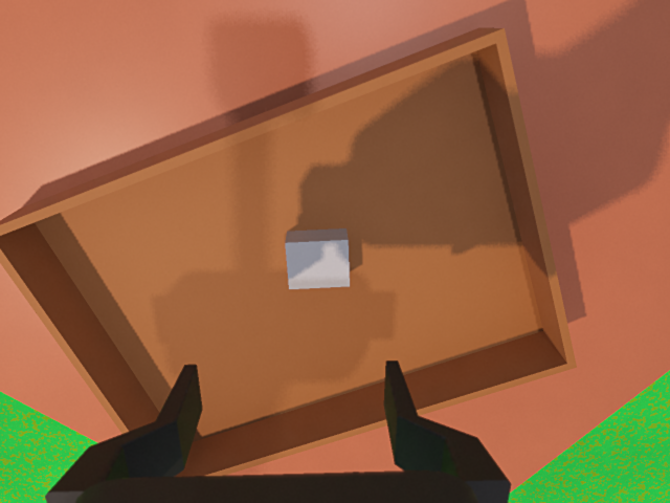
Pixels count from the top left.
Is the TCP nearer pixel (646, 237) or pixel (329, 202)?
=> Pixel (329, 202).
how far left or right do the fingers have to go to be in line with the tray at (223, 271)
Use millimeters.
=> Left: 35 millimetres.
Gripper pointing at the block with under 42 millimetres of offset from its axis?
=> Yes.
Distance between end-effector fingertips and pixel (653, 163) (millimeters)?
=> 184 millimetres.
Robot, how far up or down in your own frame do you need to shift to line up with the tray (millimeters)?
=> Up: 7 millimetres.
